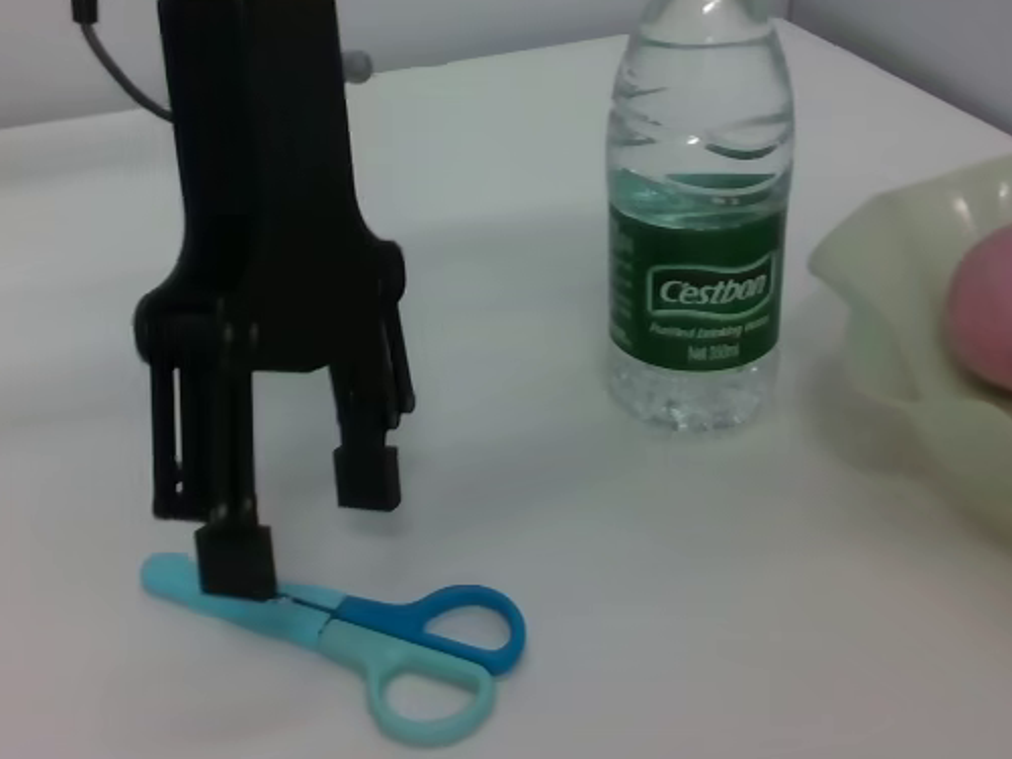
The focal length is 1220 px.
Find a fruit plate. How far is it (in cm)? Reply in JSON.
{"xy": [1010, 456], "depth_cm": 33.1}
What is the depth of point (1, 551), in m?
0.397
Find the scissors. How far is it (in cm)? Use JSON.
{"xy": [377, 638], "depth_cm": 34.5}
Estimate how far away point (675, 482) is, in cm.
40.6
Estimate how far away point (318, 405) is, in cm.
46.0
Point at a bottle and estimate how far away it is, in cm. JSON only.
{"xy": [701, 120], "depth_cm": 37.5}
